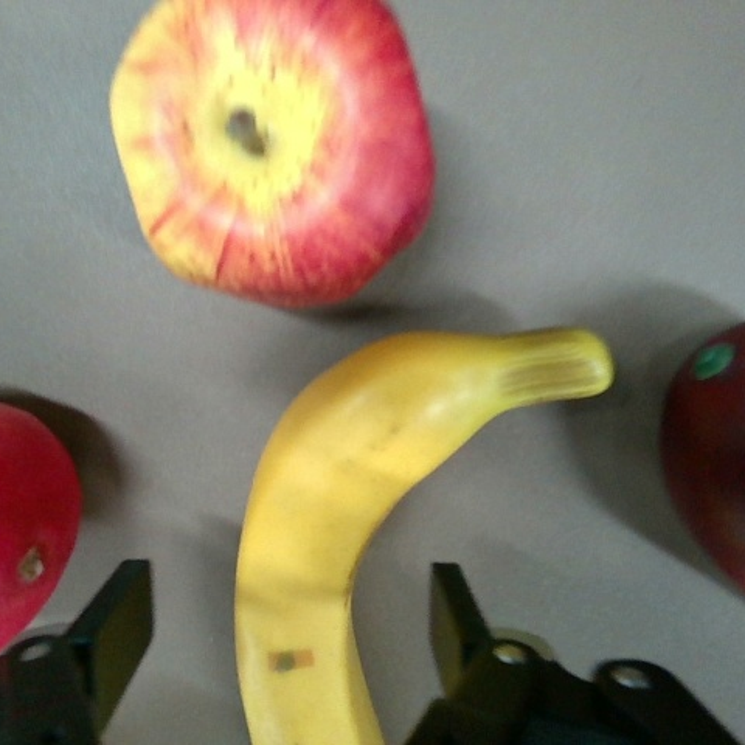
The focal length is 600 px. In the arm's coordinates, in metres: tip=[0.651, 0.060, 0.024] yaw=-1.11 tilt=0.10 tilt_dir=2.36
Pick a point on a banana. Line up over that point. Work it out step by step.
Banana: at (387, 415)
Where the gripper would land: (290, 606)
Gap right in the image ≈ 0.027 m
Gap up in the image ≈ 0.056 m
Image right, in the arm's axes = (cos(yaw), sin(yaw)) = (cos(-1.11), sin(-1.11)) = (0.445, -0.896)
Image up, in the arm's axes = (-sin(yaw), cos(yaw)) = (0.896, 0.445)
Move = gap right × image right + gap up × image up = 0.027 × (0.445, -0.896) + 0.056 × (0.896, 0.445) = (0.062, 0.001) m
Target = tip + move = (0.651, 0.060) + (0.062, 0.001) = (0.713, 0.061) m
Distance to move = √(0.062² + 0.001²) = 0.062 m
Lined up to begin with (within 0.02 m)? 0.062 ≥ 0.02, so no
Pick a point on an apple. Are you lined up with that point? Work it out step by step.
Apple: at (272, 132)
Where the gripper would land: (290, 606)
Gap right in the image ≈ 0.006 m, after correcting for the viewing angle (in raw pixels, the point is left of the landing spot)
Gap up in the image ≈ 0.113 m
Image right, in the arm's axes = (cos(yaw), sin(yaw)) = (cos(-1.11), sin(-1.11)) = (0.445, -0.896)
Image up, in the arm's axes = (-sin(yaw), cos(yaw)) = (0.896, 0.445)
Move = gap right × image right + gap up × image up = 0.006 × (0.445, -0.896) + 0.113 × (0.896, 0.445) = (0.104, 0.045) m
Target = tip + move = (0.651, 0.060) + (0.104, 0.045) = (0.755, 0.105) m
Distance to move = √(0.104² + 0.045²) = 0.113 m
Lined up (within 0.02 m)? 0.113 ≥ 0.02, so no
